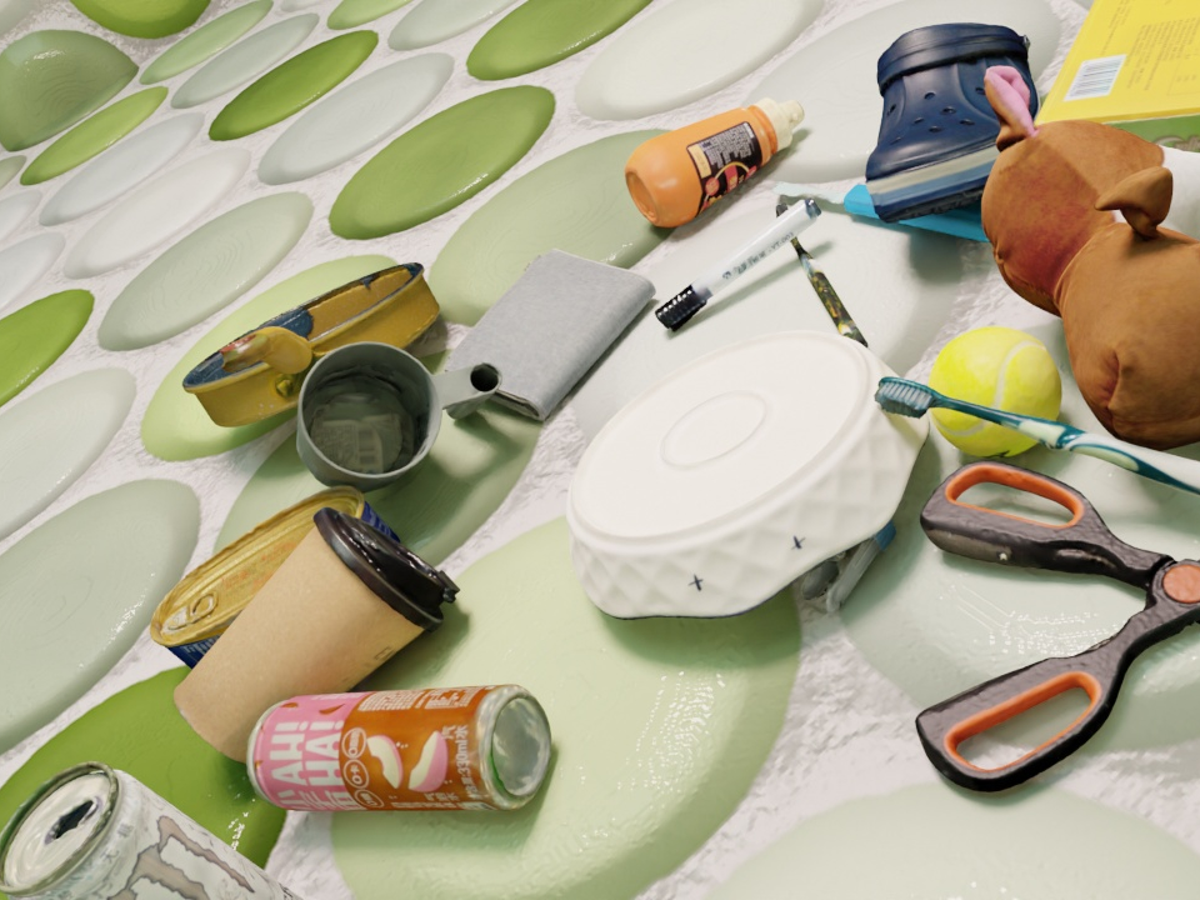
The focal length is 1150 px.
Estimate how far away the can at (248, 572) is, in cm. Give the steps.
Edge pixels: (153, 640), (370, 505)
Actual size across the view ≈ 15.8 cm
Apparent size = sqrt((370 - 153)^2 + (640 - 505)^2) = 256 px
Depth = focal length * actual size / apparent size = 1150 * 15.8 / 256 = 71.0 cm
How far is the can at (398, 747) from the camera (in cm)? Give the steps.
Edge pixels: (246, 755), (552, 747)
Actual size across the view ≈ 15.0 cm
Apparent size = sqrt((552 - 246)^2 + (755 - 747)^2) = 306 px
Depth = focal length * actual size / apparent size = 1150 * 15.0 / 306 = 56.4 cm
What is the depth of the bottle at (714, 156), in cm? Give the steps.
Edge pixels: (641, 214), (796, 100)
Actual size across the view ≈ 14.7 cm
Apparent size = sqrt((796 - 641)^2 + (214 - 100)^2) = 192 px
Depth = focal length * actual size / apparent size = 1150 * 14.7 / 192 = 88.0 cm
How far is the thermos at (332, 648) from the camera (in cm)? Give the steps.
Edge pixels: (398, 542), (226, 757)
Actual size across the view ≈ 15.3 cm
Apparent size = sqrt((398 - 226)^2 + (757 - 542)^2) = 275 px
Depth = focal length * actual size / apparent size = 1150 * 15.3 / 275 = 64.0 cm
